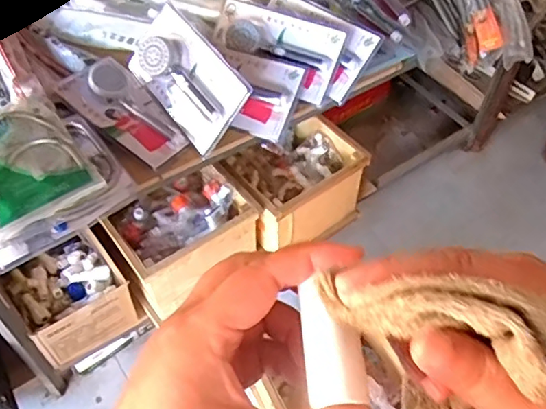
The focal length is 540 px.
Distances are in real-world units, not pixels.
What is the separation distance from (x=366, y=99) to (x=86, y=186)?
1.296 meters

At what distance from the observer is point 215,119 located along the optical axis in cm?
102.5

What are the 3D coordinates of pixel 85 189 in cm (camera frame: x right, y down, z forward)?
(-29.8, -2.3, 86.2)

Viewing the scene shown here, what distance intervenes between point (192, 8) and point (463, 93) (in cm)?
95.6

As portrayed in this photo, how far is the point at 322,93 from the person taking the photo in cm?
115.7

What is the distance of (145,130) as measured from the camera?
1077 millimetres

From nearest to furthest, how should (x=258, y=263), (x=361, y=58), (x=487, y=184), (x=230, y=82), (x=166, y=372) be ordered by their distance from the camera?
(x=166, y=372) < (x=258, y=263) < (x=230, y=82) < (x=361, y=58) < (x=487, y=184)

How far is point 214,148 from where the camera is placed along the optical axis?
1065mm

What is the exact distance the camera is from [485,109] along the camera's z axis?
1776mm

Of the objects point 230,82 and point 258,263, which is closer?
point 258,263

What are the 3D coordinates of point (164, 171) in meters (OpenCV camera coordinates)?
(-0.211, -0.063, 1.057)

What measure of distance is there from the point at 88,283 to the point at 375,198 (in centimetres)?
85.7

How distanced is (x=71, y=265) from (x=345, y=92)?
2.530ft

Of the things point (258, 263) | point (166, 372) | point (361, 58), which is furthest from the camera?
point (361, 58)

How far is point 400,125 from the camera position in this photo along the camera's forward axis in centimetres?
197.6

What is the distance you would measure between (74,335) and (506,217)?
3.950 feet

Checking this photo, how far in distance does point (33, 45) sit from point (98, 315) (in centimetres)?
63.3

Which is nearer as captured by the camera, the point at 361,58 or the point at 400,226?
the point at 361,58

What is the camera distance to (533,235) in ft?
5.195

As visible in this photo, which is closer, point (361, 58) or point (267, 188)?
point (361, 58)

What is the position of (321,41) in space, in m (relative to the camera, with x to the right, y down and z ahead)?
(0.102, -0.344, 1.148)

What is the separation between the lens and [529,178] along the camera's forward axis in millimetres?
1900

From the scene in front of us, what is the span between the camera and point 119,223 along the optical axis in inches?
49.23
